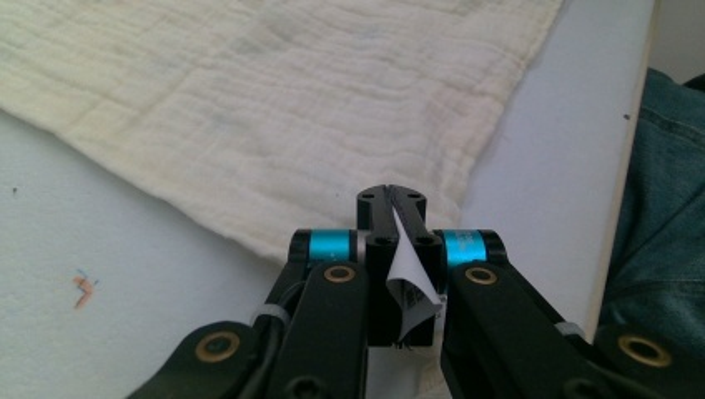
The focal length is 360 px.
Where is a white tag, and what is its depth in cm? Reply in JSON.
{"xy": [409, 286], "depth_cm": 7.8}
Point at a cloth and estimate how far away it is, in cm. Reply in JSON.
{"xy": [258, 107], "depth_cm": 15.9}
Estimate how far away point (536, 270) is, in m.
0.13
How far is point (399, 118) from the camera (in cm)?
15.8
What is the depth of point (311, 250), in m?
0.09
